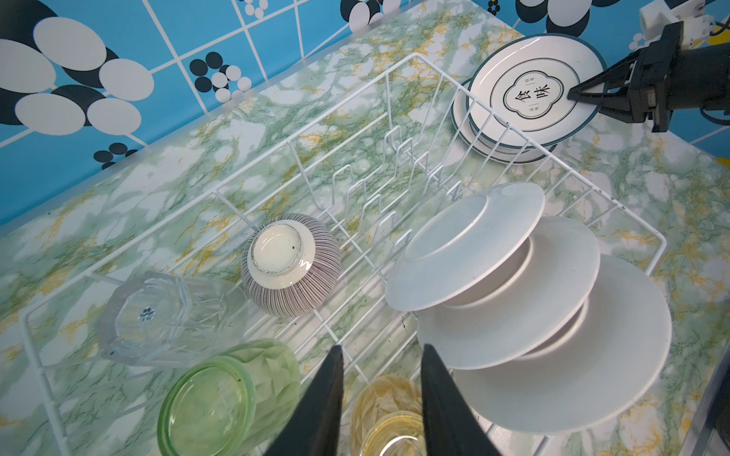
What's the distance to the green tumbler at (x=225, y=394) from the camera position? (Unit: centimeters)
It's roughly 18.1cm from the lens.
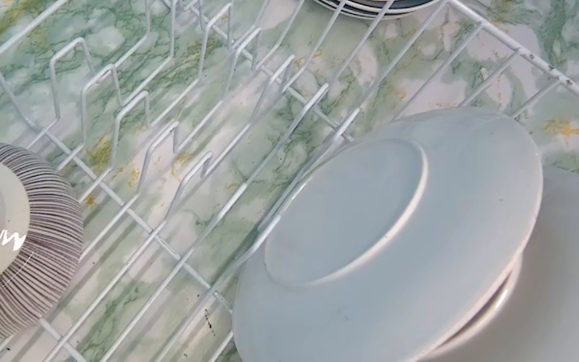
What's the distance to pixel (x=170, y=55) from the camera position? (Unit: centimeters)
It's roughly 34.8cm from the lens.
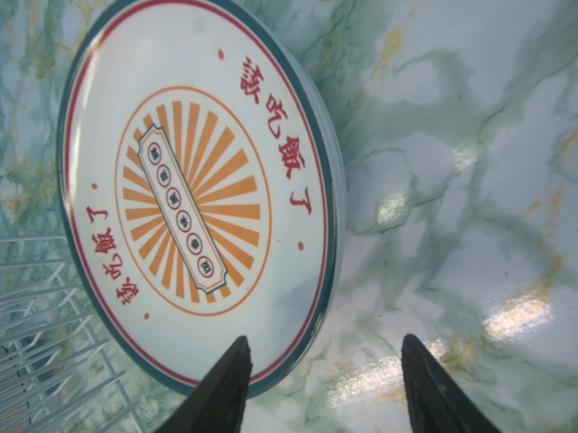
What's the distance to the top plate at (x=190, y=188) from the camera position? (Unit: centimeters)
It's roughly 13.4cm from the lens.
